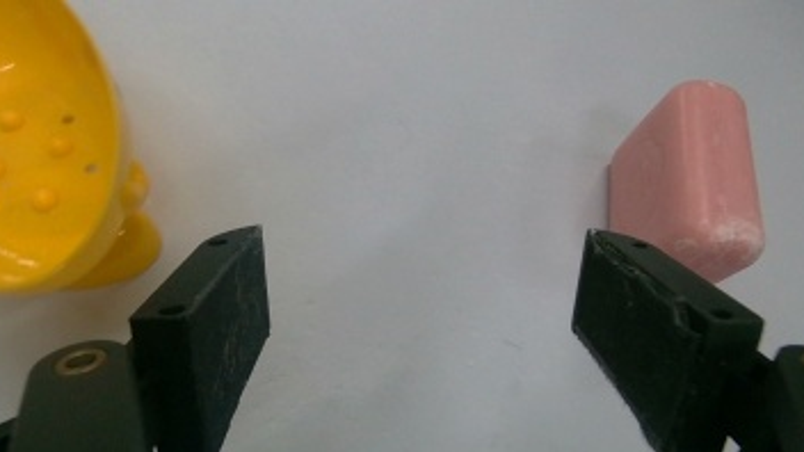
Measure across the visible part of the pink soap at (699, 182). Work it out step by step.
True size ≈ 5.3 cm
Edges: (610, 195), (755, 174)
Apparent size = √((755 - 610)² + (195 - 174)²) = 147 px
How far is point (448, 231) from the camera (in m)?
0.202
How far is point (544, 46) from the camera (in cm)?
25.7
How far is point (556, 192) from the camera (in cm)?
22.0
